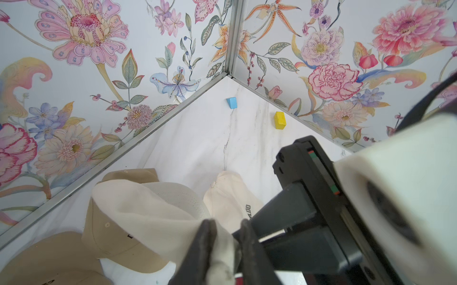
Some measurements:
How far laterally do the gripper fingers have to travel to be aligned with the tan cap at (57, 261) (centimeters)? A rough figure will do.
34 cm to the left
Does the TCP fall short of the tan cap at (57, 261) after 20 cm along its heading? Return a boolean.
false
As seen by the hand camera, should the hand move up or down to line up on the tan cap at (57, 261)?
down
